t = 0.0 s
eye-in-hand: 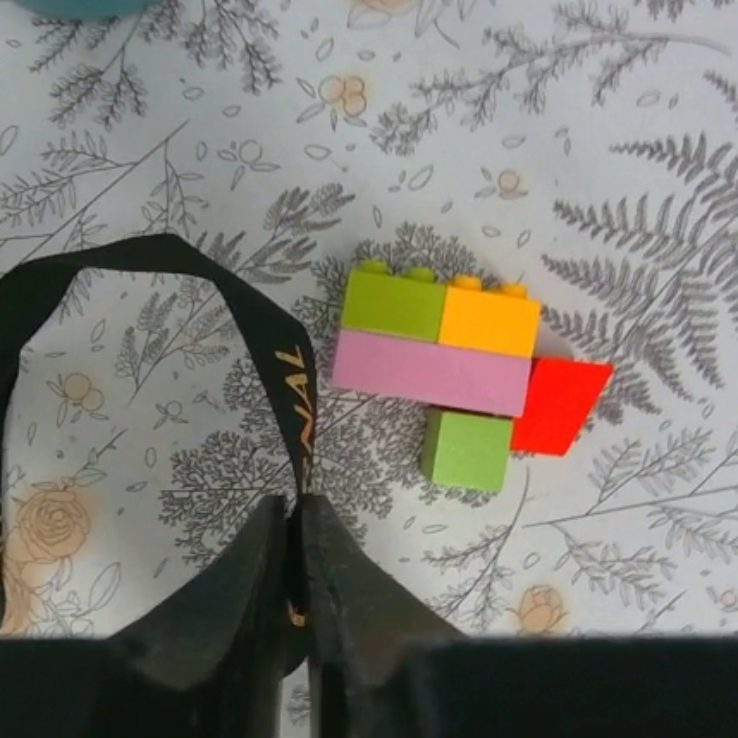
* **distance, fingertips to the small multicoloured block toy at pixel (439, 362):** 111 millimeters
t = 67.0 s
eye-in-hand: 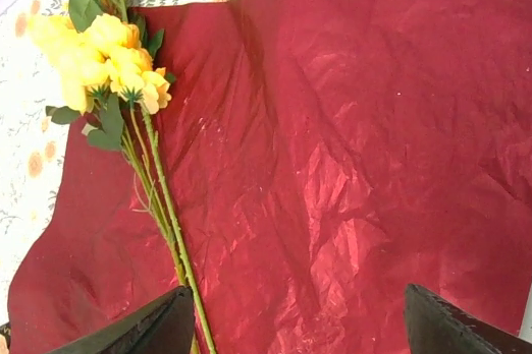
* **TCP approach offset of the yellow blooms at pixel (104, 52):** 310 millimeters
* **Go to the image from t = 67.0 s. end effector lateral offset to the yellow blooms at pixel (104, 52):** left: 181 millimeters
